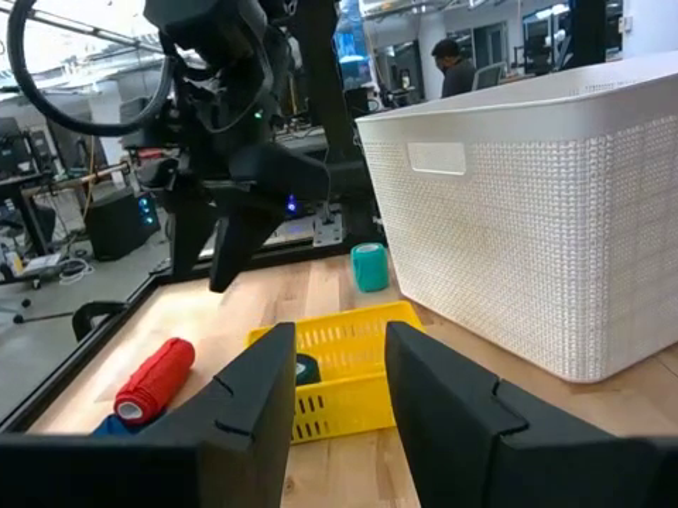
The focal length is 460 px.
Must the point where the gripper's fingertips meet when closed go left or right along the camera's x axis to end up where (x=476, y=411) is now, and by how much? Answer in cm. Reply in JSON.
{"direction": "right", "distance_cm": 1.9}

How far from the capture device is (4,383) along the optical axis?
2.29 meters

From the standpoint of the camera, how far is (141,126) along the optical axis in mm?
291

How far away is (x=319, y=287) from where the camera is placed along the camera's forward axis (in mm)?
669

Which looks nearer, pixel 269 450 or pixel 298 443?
pixel 269 450

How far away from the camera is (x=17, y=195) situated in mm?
3646

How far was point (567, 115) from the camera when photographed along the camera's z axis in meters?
0.28

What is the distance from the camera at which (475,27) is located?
481.1 centimetres

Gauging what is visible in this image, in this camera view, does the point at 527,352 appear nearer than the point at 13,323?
Yes

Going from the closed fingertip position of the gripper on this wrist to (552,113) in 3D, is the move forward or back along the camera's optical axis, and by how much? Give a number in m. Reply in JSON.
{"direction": "forward", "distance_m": 0.175}

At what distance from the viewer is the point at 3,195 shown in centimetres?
358.4

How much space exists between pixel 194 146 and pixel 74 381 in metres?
0.38

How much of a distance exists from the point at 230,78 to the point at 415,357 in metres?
0.29

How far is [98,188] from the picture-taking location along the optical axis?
15.033 feet

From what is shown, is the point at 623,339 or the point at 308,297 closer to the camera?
the point at 623,339

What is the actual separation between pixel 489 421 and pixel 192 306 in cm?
67.2

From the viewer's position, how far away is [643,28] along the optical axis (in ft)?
9.07

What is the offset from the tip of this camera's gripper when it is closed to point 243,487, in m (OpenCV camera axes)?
(-0.012, 0.007, -0.058)

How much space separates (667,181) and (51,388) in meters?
0.61

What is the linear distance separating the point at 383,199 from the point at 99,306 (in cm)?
46.5

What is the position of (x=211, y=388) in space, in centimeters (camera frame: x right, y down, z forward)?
(-2.0, 2.1, 6.9)

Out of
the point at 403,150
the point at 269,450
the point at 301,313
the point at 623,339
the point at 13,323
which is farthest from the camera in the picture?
the point at 13,323

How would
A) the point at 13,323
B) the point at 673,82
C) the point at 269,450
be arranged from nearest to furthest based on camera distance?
1. the point at 269,450
2. the point at 673,82
3. the point at 13,323

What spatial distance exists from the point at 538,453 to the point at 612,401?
34.2 centimetres

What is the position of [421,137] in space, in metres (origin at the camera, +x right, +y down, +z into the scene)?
(0.065, -0.094, 0.375)

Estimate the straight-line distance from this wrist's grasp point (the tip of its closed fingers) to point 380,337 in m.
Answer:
0.33

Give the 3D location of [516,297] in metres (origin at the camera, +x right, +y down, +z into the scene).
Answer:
(0.135, 0.033, 0.362)
